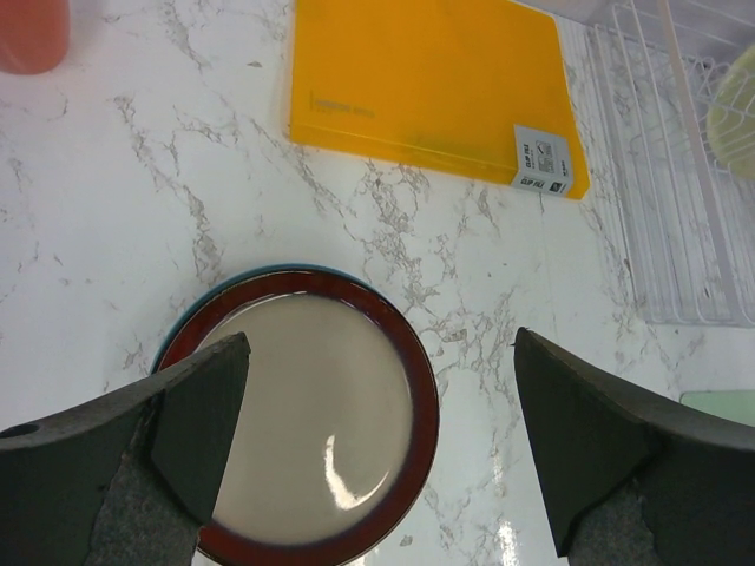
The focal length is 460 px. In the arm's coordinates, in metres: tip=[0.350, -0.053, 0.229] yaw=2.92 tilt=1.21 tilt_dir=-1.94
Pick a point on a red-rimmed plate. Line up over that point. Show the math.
Red-rimmed plate: pixel (336, 436)
Spot straight below the gripper: (281, 390)
Gap right in the picture ≈ 0.043 m
Gap up in the picture ≈ -0.033 m
Picture right, in the arm's axes = (cos(yaw), sin(yaw)) = (cos(2.92), sin(2.92)) = (-0.976, 0.220)
Picture up, in the arm's axes = (-sin(yaw), cos(yaw)) = (-0.220, -0.976)
Move = gap right × picture right + gap up × picture up = 0.043 × (-0.976, 0.220) + (-0.033) × (-0.220, -0.976) = (-0.035, 0.042) m
Goal = tip + move = (0.350, -0.053) + (-0.035, 0.042) = (0.315, -0.011) m
Length of the move = √((-0.035)² + 0.042²) = 0.055 m
Lined up already (within 0.02 m)? 0.055 ≥ 0.02, so no
